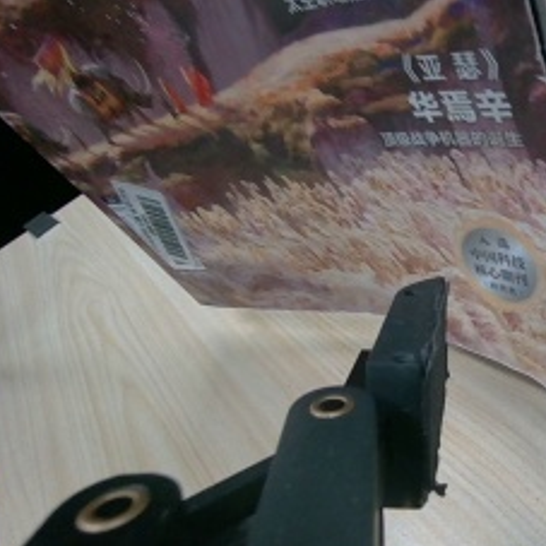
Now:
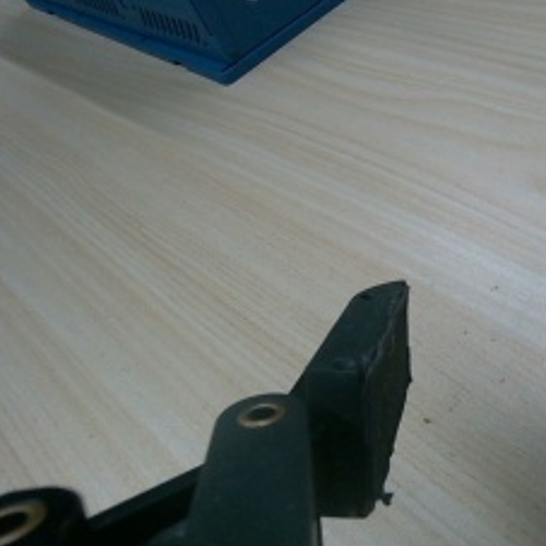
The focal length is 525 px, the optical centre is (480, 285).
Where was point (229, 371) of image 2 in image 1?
hidden
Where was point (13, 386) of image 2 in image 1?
[222, 443]
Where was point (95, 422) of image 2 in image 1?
hidden
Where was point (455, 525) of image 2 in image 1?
out of view
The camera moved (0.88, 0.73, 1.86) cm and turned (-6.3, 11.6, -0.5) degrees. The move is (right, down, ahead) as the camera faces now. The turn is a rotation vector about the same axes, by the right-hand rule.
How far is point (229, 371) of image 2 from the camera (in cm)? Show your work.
Same point in image 1: hidden, so can't triangulate
Estimated depth ≈ 15.7 cm
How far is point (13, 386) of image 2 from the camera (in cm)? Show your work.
Same point in image 1: (222, 443)
Lens distortion: small
Without the rotation = (222, 443) rotated by (6.3, -11.6, 0.5) degrees = (82, 395)
Shift in x = 82 - 13 = 69 px
Pixels from centre = 82 - 480 = -398 px
Depth = (focal length * move right - pixels from centre * move ahead) / shift = (525 * 0.88 - (-398) * 1.86) / 69 = (462 - (-740.28)) / 69 = 1202.28 / 69 = 17.4 cm
